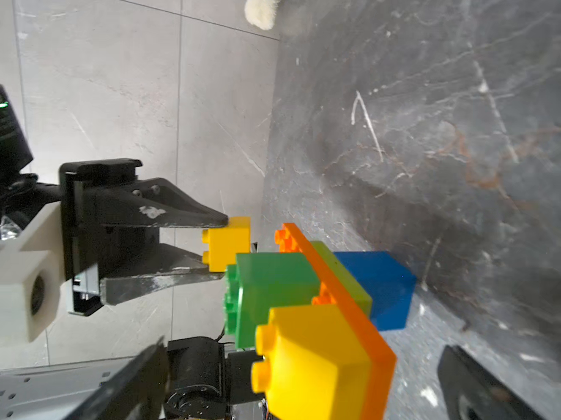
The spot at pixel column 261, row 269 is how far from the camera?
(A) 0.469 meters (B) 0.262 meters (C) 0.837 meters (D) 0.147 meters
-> (D) 0.147 meters
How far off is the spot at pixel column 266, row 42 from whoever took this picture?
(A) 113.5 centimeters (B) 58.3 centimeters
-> (B) 58.3 centimeters
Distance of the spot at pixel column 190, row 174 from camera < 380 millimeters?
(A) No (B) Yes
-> (A) No
